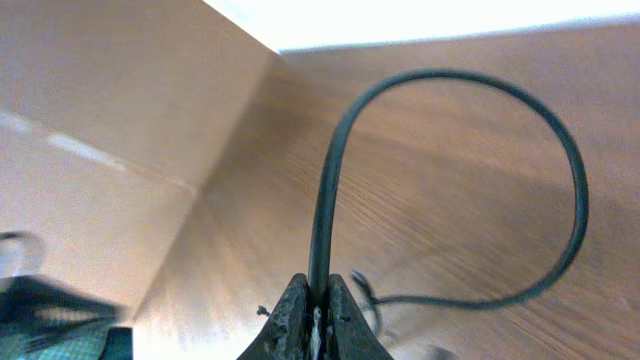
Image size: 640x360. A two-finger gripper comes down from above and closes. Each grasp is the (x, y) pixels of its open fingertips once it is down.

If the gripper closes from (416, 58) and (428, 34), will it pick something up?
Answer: No

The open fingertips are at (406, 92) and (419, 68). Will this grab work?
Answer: Yes

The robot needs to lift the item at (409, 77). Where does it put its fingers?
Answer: [[407, 64], [407, 98]]

